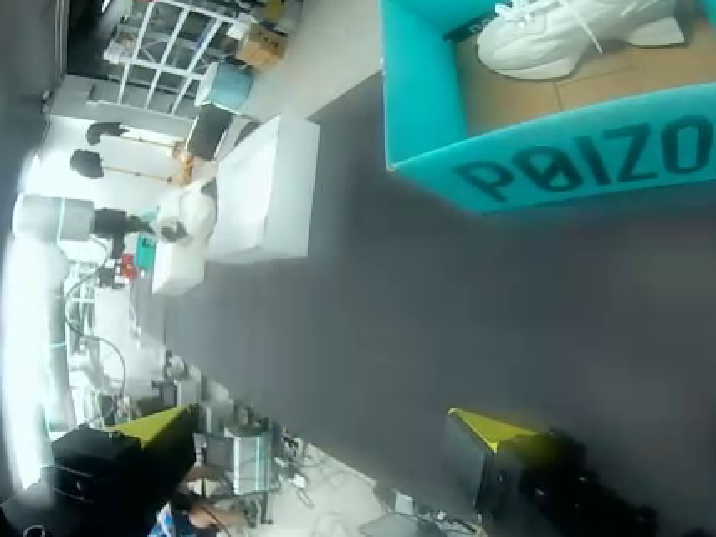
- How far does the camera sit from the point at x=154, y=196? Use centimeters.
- 408.9 centimeters
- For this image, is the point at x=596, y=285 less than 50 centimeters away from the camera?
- Yes
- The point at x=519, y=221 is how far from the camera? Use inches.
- 14.8 inches
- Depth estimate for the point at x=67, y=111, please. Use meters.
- 3.234 meters
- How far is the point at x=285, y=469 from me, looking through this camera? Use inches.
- 77.8 inches
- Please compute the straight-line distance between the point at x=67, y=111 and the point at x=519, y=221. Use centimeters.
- 541.2 centimeters
